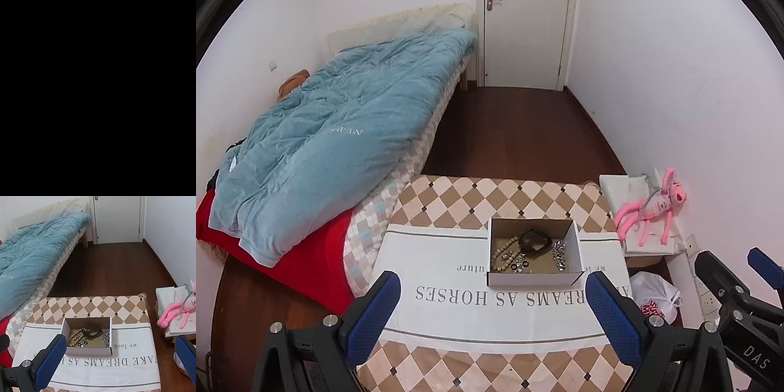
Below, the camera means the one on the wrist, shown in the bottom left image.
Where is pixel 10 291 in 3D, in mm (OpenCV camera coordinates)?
(-454, -16, 560)

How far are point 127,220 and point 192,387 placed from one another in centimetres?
242.1

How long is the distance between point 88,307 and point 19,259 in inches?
32.73

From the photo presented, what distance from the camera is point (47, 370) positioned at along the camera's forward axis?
7.5 cm

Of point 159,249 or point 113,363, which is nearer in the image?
point 113,363

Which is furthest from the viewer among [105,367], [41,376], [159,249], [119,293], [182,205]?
[159,249]

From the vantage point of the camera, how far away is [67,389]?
0.344m

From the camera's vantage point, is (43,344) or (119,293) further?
(119,293)

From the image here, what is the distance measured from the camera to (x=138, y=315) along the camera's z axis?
0.530m

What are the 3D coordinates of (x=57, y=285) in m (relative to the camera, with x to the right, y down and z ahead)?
(-0.489, -0.106, 1.526)

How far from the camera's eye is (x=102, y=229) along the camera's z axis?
2149mm

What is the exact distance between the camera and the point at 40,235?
1.477 m

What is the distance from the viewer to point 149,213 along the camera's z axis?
1672 millimetres

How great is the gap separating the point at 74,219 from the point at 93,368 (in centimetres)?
163.3

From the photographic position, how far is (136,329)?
0.482 metres

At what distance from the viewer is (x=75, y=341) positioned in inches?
18.84

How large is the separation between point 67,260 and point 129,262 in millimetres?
944

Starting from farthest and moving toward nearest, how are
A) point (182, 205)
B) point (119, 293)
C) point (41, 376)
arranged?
point (119, 293), point (182, 205), point (41, 376)

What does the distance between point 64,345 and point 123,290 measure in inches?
49.29

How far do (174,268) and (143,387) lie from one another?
3.957ft

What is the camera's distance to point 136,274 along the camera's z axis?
1509mm

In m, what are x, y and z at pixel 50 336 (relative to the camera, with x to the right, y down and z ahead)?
(-0.207, 0.176, 0.507)

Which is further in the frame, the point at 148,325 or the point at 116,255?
the point at 116,255
